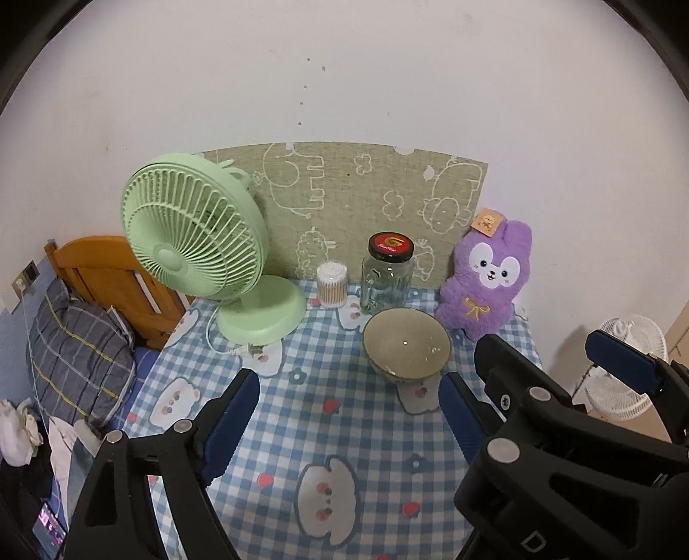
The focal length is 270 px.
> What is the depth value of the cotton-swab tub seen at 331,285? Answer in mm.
Seen from the camera, the cotton-swab tub seen at 331,285 lies at a depth of 453 millimeters.
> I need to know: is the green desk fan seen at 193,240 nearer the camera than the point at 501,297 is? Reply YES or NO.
YES.
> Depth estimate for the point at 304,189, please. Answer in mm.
The estimated depth of the point at 304,189 from the camera is 418 millimeters.
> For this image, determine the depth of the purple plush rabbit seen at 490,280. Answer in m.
From the viewpoint of this photo, the purple plush rabbit seen at 490,280 is 0.377 meters away.
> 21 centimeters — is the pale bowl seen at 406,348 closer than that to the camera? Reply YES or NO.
NO.
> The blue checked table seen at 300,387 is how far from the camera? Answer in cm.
The blue checked table seen at 300,387 appears at a camera distance of 37.4 centimeters.
